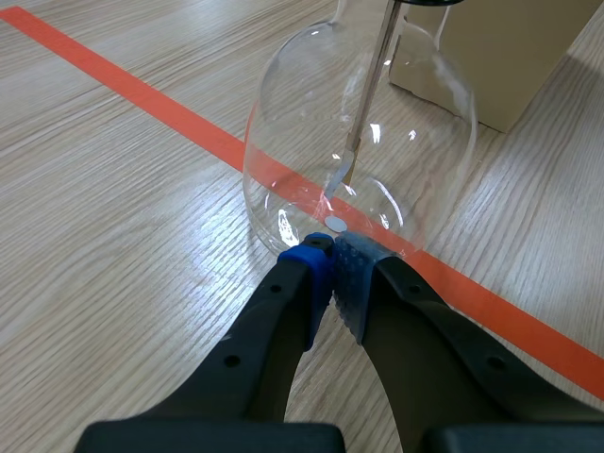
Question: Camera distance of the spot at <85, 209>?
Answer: 7.3 inches

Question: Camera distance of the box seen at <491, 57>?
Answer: 9.2 inches

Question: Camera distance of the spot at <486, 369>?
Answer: 2.6 inches

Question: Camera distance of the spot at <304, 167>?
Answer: 8.1 inches

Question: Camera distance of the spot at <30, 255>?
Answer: 6.6 inches

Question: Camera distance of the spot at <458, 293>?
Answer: 7.1 inches

